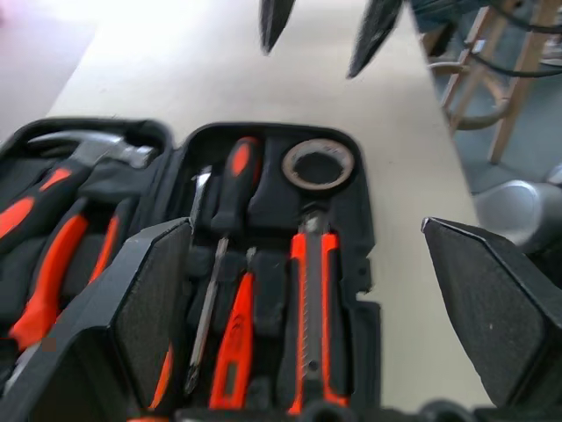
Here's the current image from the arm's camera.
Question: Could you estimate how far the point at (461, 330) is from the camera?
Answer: About 8.4 centimetres

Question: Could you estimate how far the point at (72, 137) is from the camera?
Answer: About 27.8 centimetres

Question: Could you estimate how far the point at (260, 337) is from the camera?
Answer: About 19.2 centimetres

